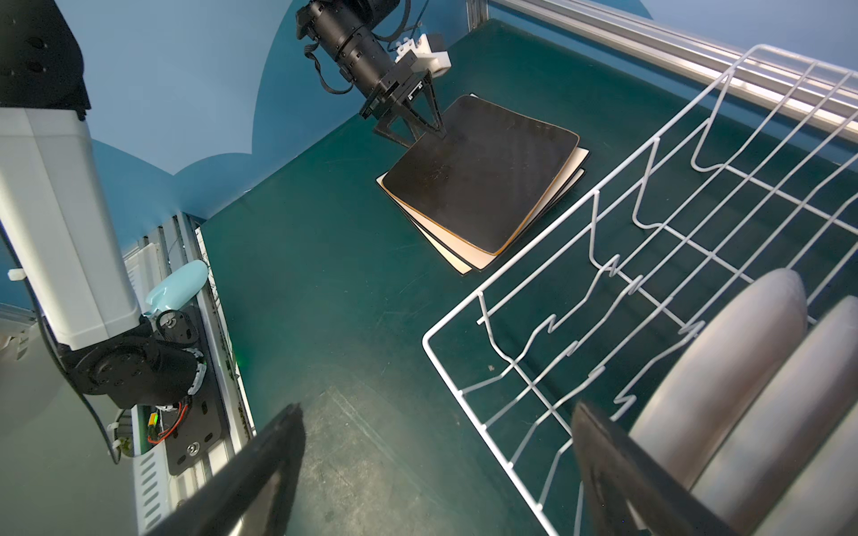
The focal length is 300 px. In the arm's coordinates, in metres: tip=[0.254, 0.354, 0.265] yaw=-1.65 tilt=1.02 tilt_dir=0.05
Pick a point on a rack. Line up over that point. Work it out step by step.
Rack: pixel (698, 228)
Where the gripper would land: (478, 430)
Gap right in the image ≈ 0.265 m
Gap up in the image ≈ 0.182 m
Image right, in the arm's axes = (cos(yaw), sin(yaw)) = (cos(-1.65), sin(-1.65)) = (-0.079, -0.997)
Image up, in the arm's axes = (-sin(yaw), cos(yaw)) = (0.997, -0.079)
Move = gap right × image right + gap up × image up = 0.265 × (-0.079, -0.997) + 0.182 × (0.997, -0.079) = (0.161, -0.279) m
New position = tip + move = (0.254, 0.354) + (0.161, -0.279) = (0.415, 0.075) m
Length of the move = √(0.161² + (-0.279)²) = 0.322 m
Lined up already (within 0.02 m)? 0.322 ≥ 0.02, so no
